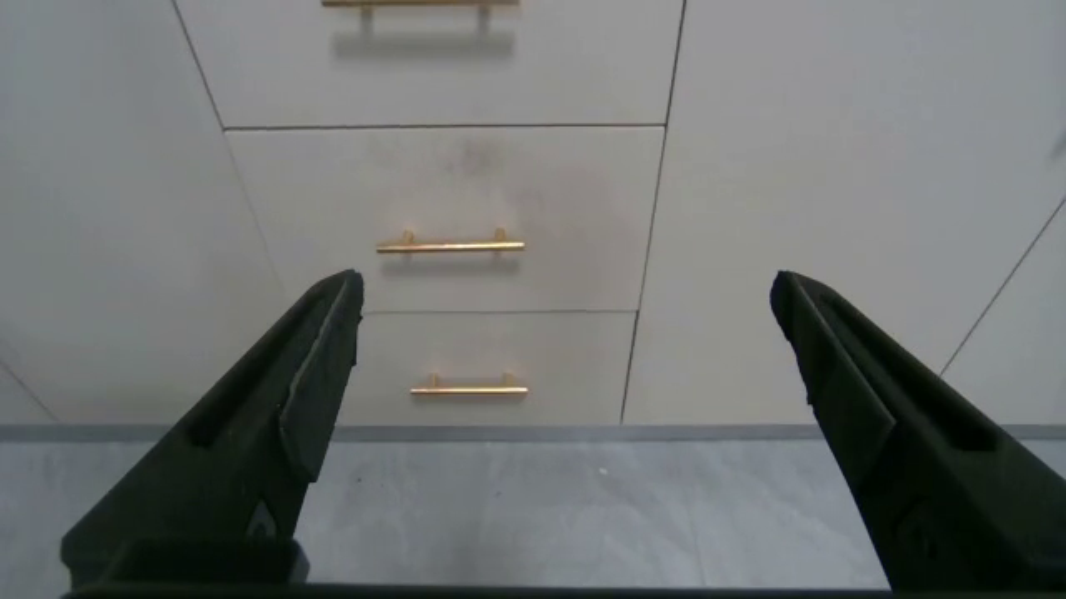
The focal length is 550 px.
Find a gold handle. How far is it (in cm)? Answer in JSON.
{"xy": [502, 243], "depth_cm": 56.7}
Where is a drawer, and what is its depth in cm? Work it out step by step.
Pixel: (557, 60)
Endpoints: (200, 64), (672, 64)
Size in pixels = 672 - 200 = 472 px
Physical size ≈ 39.9 cm
Depth = focal length * physical size / size in pixels = 550 * 39.9 / 472 = 46.5 cm
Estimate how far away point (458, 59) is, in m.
0.457
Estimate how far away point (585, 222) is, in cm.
56.6
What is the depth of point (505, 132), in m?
0.500
